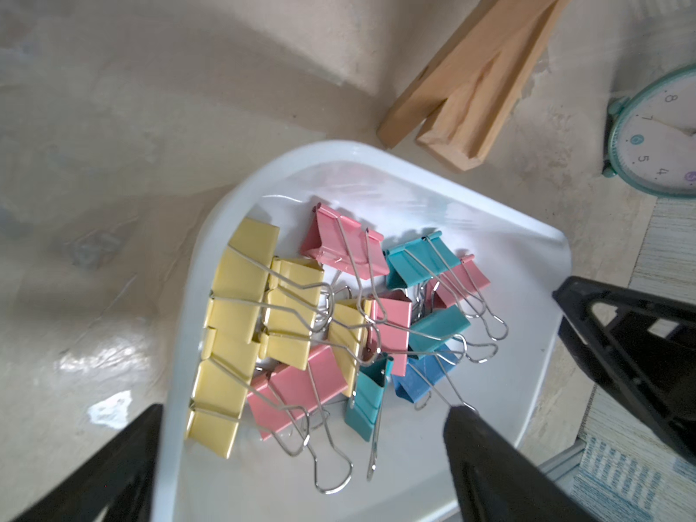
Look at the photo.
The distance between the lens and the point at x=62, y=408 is 11 cm.
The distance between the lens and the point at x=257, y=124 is 13 cm.
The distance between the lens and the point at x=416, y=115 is 15 cm.
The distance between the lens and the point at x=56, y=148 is 9 cm.
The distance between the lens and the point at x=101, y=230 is 10 cm.
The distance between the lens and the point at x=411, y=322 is 21 cm.
